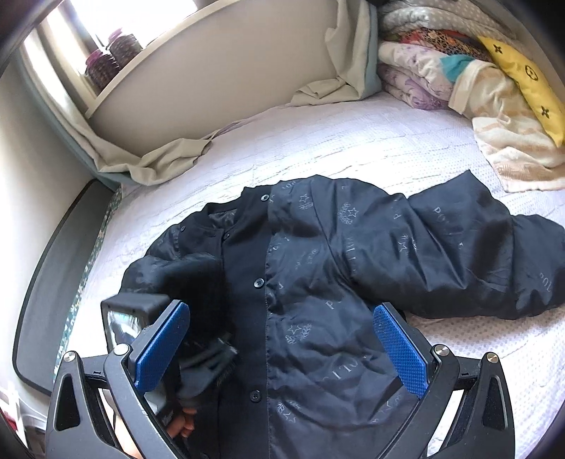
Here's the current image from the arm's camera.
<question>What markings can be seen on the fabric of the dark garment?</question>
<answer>The fabric bears scattered star outlines in a lighter tone.</answer>
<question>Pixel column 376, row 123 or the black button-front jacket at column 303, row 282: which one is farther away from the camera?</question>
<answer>Pixel column 376, row 123 is farther.</answer>
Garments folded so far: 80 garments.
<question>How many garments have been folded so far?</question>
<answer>A total of 80 garments have been folded so far.</answer>
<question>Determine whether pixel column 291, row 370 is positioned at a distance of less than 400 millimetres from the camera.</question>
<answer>Yes</answer>
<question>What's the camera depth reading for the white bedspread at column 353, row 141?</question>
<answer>It's roughly 418 millimetres from the lens.</answer>
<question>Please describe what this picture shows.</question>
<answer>A dark button-front garment lies spread out on a bed with a white cover, with black gripper arms bearing blue pads in the foreground and folded bedding stacked in the far corner.</answer>
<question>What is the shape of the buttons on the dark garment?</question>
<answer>Small and round.</answer>
